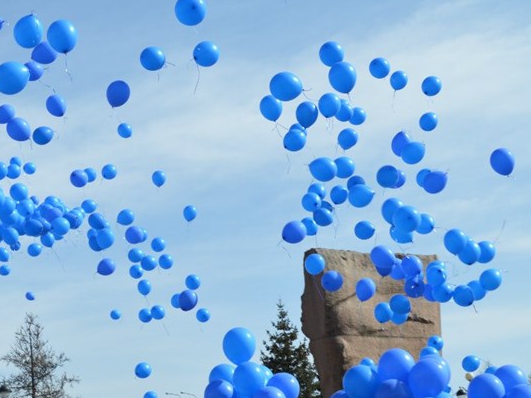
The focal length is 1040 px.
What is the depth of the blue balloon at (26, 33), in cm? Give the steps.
Edges: (28, 14), (28, 48)
True size ≈ 32.2 cm
Size in the image = 48 − 14 = 34 px
Depth = focal length × true size / size in the image = 1040 × 32.2 / 34 = 984.9 cm
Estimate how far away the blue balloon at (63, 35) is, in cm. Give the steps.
Edges: (61, 20), (61, 54)
True size ≈ 31.6 cm
Size in the image = 54 − 20 = 34 px
Depth = focal length × true size / size in the image = 1040 × 31.6 / 34 = 966.6 cm
